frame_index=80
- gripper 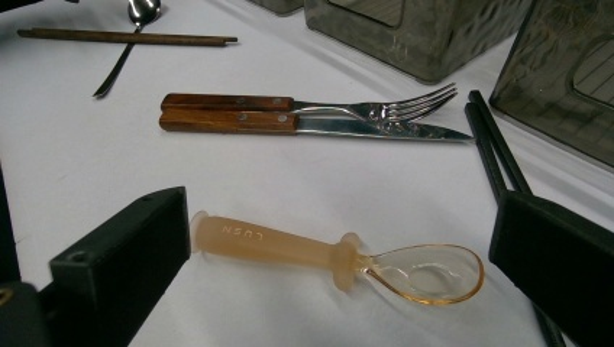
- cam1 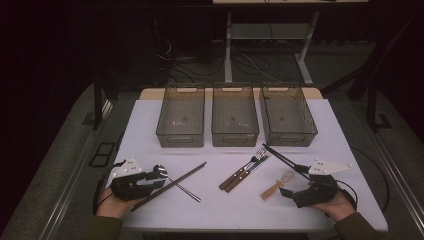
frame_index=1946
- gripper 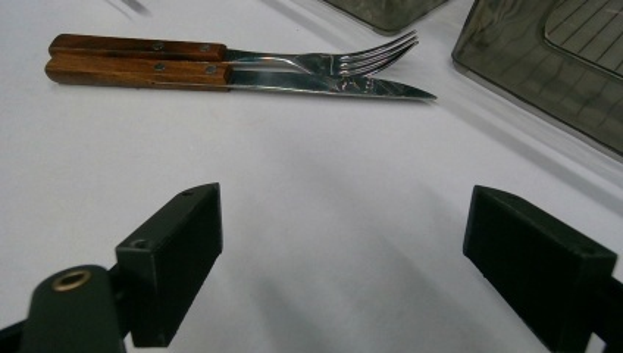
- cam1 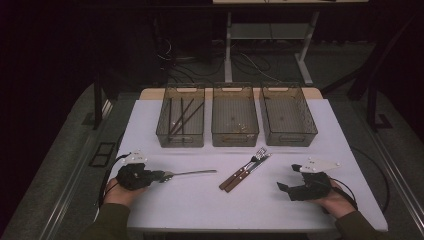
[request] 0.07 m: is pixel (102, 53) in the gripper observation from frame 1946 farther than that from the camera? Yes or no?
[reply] yes
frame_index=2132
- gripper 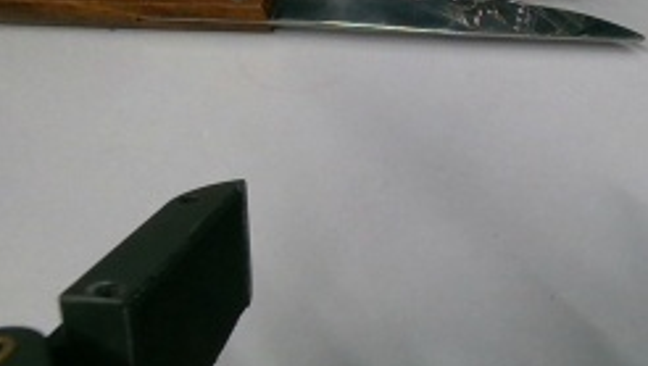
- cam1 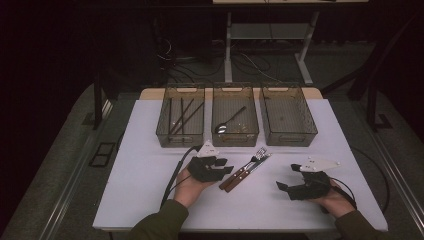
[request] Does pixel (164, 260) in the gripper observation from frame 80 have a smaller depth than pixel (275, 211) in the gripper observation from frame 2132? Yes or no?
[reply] yes
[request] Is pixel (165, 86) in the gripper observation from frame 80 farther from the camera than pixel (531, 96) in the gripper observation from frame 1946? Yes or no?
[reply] yes
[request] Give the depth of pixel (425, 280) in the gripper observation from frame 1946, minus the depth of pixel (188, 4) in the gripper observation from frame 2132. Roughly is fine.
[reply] -0.06 m
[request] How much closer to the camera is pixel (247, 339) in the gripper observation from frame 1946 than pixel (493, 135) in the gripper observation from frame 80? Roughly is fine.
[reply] 0.08 m
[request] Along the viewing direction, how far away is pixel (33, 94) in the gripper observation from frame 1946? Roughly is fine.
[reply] 0.17 m
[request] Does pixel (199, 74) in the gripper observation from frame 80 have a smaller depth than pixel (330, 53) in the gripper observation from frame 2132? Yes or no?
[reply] no
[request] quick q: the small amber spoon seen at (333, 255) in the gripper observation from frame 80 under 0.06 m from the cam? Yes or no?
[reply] no
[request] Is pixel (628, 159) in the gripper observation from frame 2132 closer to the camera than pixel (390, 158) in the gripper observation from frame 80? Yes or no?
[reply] yes
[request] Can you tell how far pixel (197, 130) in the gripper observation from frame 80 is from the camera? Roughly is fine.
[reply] 0.22 m
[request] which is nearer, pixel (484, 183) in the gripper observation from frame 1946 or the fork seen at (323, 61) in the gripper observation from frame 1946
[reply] pixel (484, 183) in the gripper observation from frame 1946
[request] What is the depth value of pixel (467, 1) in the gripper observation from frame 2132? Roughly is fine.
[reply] 0.17 m
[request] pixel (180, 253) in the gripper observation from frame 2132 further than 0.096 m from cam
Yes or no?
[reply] no
